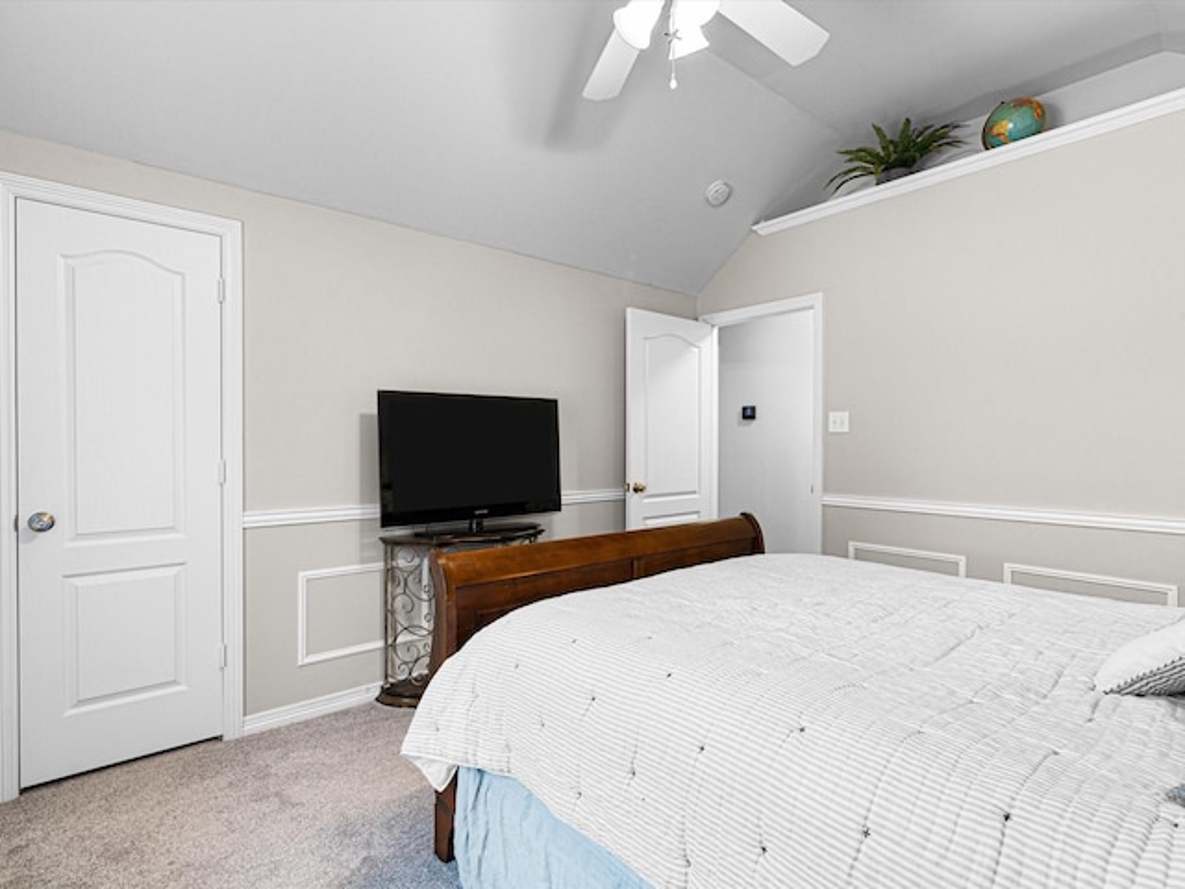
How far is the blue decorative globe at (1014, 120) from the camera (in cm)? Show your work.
Opposite edges: (982, 130), (1046, 111)
Actual size: about 30.7 cm
Apparent size = sqrt((1046 - 982)^2 + (130 - 111)^2) = 67 px
Focal length: about 650 px
Depth = focal length * actual size / apparent size = 650 * 30.7 / 67 = 297.8 cm
